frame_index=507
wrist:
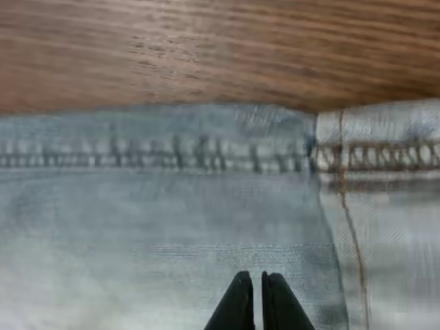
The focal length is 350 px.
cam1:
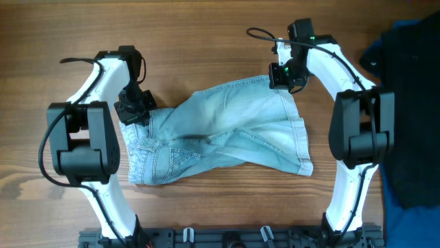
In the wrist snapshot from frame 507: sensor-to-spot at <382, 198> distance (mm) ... 94
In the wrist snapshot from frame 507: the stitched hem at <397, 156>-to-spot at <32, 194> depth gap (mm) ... 67
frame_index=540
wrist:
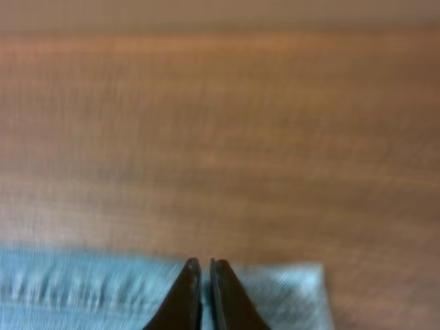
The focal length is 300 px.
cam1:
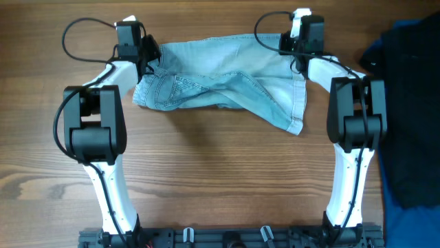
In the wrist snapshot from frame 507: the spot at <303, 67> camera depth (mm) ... 91
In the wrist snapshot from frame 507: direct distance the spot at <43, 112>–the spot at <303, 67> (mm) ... 100
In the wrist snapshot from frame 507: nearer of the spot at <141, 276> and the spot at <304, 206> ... spot at <304, 206>
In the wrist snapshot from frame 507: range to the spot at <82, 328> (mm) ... 173
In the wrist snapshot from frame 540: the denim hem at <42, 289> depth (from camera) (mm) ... 116
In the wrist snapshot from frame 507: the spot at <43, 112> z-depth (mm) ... 139
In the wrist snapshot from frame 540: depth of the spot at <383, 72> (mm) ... 152
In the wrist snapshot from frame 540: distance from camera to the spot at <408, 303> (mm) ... 105
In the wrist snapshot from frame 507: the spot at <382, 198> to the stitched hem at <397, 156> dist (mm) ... 13
